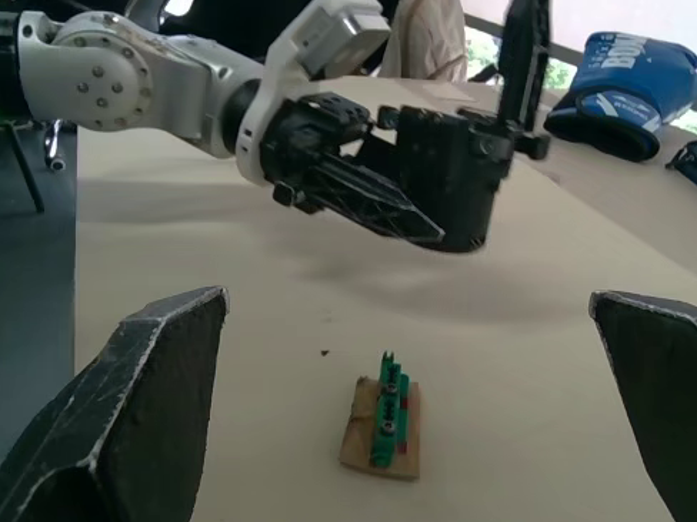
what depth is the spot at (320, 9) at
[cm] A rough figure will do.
27 centimetres.

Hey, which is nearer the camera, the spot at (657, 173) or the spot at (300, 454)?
The spot at (300, 454).

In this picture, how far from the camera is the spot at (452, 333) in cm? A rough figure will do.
28 centimetres.

